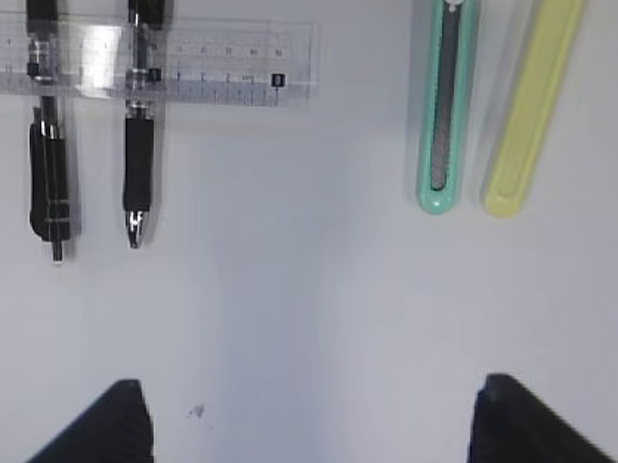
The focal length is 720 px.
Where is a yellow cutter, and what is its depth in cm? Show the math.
Position in the image: (544, 67)
Endpoints: (522, 59), (563, 71)
Size in the image = √((563 − 522)² + (71 − 59)²) = 43 px
Real size ≈ 1.6 cm
Distance = focal length × real size ÷ size in the image = 720 × 1.6 ÷ 43 = 26.8 cm
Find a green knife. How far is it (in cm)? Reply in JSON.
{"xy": [451, 67], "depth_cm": 28.3}
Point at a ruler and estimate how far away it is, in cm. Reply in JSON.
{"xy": [110, 64], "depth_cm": 29.9}
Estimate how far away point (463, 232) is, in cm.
29.8
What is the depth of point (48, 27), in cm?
29.7
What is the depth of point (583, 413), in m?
0.302
